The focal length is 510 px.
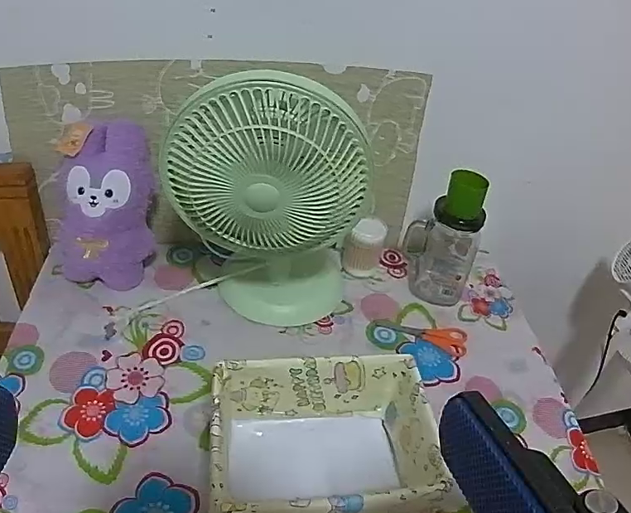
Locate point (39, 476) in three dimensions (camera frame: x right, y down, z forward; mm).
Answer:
(-266, 226, 420)

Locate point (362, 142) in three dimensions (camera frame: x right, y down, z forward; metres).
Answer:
(0.046, -0.108, 0.478)

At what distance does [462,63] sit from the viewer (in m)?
0.66

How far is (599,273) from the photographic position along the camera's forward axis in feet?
3.13

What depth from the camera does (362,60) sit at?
25.18 inches

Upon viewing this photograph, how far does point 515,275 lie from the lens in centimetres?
91.5

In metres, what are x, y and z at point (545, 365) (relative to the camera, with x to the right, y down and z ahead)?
(0.319, 0.147, 0.637)

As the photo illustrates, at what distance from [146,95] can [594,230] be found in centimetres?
82.5

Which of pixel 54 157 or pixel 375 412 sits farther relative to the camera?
pixel 54 157

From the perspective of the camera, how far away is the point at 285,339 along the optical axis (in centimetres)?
63.0

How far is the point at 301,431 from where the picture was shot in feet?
1.68

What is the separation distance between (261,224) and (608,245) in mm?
769

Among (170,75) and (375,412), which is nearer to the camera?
(375,412)

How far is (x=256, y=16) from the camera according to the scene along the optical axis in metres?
0.58

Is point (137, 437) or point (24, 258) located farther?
point (24, 258)

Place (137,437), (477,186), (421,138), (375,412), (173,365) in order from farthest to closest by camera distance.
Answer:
(421,138), (477,186), (173,365), (375,412), (137,437)

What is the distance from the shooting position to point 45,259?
700 millimetres

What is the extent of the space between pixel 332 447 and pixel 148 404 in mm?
205

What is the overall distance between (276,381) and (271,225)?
156mm

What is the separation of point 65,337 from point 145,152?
0.26 meters

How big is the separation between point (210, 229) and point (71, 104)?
0.28 metres

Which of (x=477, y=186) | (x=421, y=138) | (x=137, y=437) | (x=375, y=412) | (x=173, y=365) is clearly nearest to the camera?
(x=137, y=437)

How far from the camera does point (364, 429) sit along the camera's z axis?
1.712 ft
